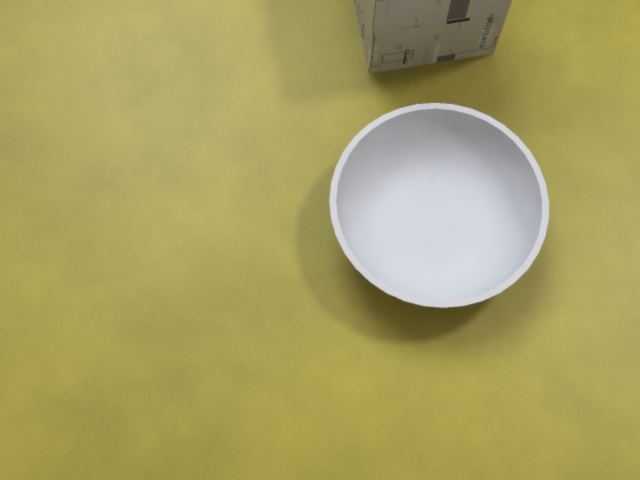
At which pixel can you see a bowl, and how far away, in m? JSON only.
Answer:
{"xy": [439, 205], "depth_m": 0.431}

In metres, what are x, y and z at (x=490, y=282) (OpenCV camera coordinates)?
(0.077, 0.019, 0.405)

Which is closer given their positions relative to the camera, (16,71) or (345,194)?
(345,194)

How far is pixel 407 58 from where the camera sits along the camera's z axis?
45.0 centimetres

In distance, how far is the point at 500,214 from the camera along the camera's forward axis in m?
0.426

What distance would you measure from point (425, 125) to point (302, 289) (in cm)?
9.8

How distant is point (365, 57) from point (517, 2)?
0.087 m

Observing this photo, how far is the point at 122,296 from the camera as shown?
0.420 metres

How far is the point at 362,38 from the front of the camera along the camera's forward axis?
46.0 cm

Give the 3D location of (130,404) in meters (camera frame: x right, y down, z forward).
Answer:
(-0.085, 0.074, 0.404)

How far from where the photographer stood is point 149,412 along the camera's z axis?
0.403 m

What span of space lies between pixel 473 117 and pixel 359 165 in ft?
0.189

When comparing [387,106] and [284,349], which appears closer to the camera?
[284,349]

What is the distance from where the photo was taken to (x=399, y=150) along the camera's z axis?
0.433 metres

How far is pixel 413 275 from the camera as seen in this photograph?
41.7 cm

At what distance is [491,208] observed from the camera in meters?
0.429

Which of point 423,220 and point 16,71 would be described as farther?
point 16,71

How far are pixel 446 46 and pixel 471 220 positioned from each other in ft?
0.292
